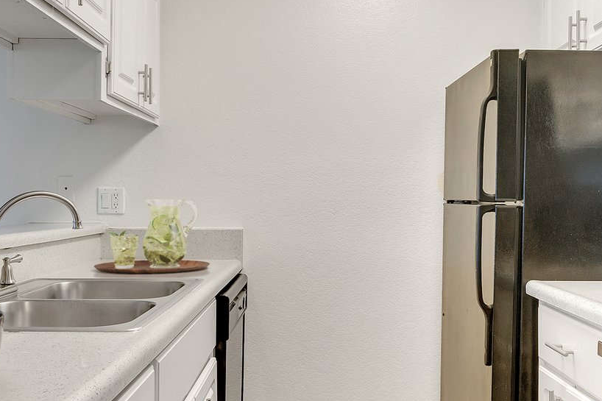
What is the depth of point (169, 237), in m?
2.693
